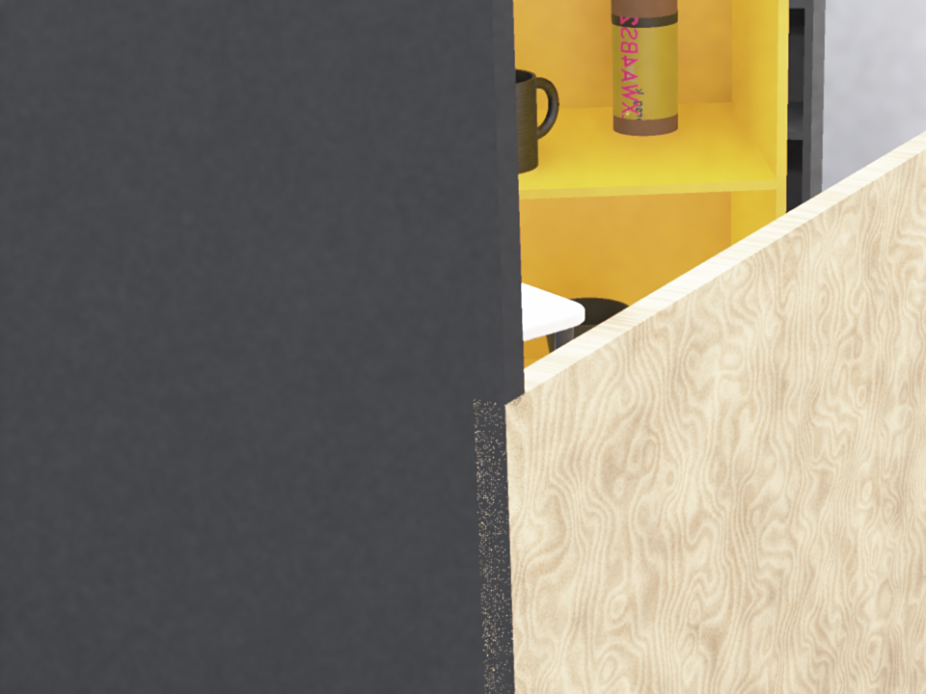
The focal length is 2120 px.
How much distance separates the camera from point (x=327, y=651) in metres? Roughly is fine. Approx. 1.3 m
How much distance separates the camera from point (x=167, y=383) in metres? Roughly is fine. Approx. 1.3 m
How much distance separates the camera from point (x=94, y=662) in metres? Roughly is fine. Approx. 1.4 m
